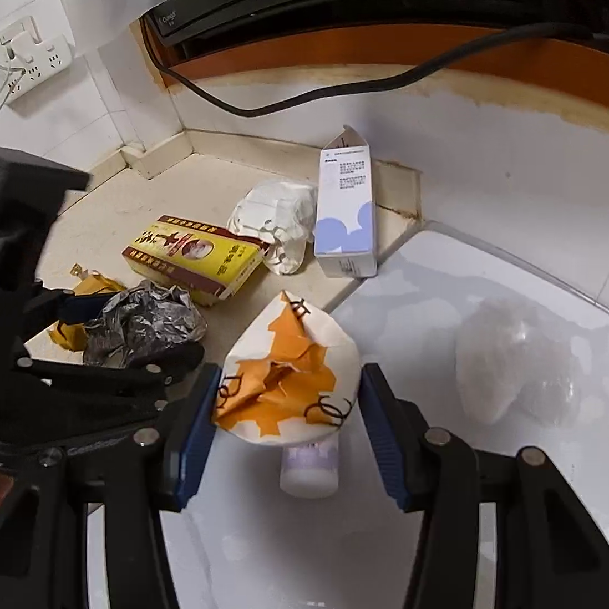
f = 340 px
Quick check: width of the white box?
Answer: 3 cm.
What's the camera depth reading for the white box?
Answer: 20 cm.
